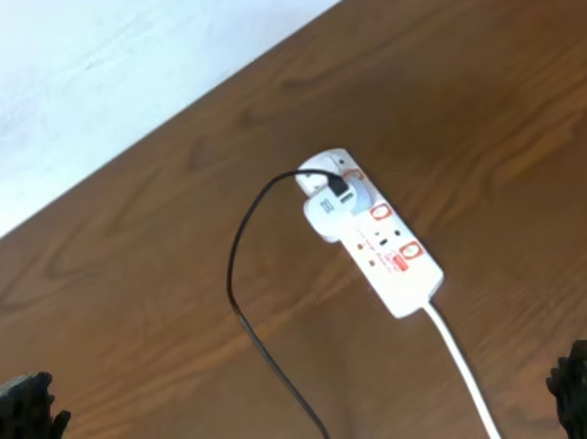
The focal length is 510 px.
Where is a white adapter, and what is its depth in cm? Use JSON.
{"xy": [351, 217], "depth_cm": 52.4}
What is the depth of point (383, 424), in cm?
48.6
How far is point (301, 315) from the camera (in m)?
0.555
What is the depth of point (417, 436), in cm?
47.2
